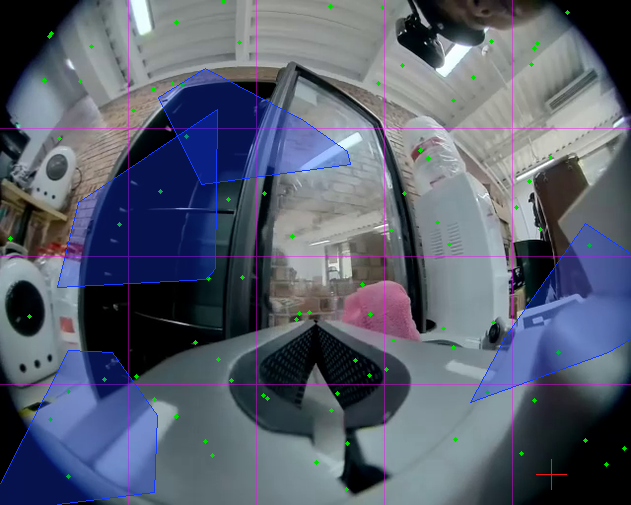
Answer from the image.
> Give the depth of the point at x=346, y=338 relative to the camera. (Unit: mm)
Maybe 76 millimeters.
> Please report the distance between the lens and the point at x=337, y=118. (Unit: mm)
It's about 324 millimeters away.
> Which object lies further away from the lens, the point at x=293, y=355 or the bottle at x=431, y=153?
The more distant is the bottle at x=431, y=153.
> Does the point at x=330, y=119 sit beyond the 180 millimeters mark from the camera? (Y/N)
Y
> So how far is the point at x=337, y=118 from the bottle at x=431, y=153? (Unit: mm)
roughly 520 millimeters
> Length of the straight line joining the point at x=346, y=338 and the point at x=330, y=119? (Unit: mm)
Best guess: 443 millimeters.
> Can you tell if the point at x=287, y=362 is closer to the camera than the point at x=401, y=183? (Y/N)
Y
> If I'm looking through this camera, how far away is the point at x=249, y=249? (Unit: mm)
It's about 118 millimeters away.
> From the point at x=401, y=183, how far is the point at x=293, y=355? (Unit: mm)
Roughly 437 millimeters in a straight line.
